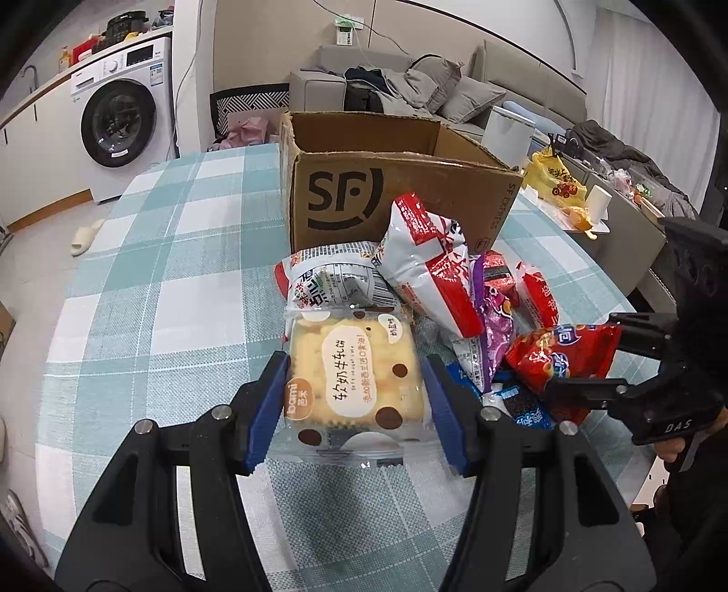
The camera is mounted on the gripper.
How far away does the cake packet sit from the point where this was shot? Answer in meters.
about 0.109 metres
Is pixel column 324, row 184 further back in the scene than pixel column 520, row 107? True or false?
false
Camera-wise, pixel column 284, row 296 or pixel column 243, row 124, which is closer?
pixel column 284, row 296
